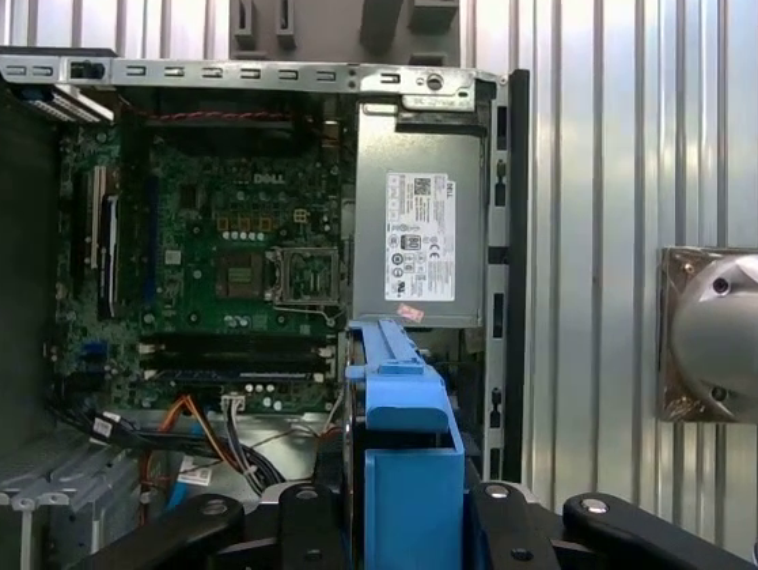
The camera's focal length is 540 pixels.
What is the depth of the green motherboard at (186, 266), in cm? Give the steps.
True span ~ 24.6 cm
Endpoints: (58, 262), (343, 273)
Span in pixels = sqrt((343 - 58)**2 + (273 - 262)**2) = 285 px
Depth = focal length * true span / span in pixels = 540 * 24.6 / 285 = 46.6 cm
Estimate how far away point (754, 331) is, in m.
0.407
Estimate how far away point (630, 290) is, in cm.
49.5
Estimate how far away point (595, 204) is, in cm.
49.5
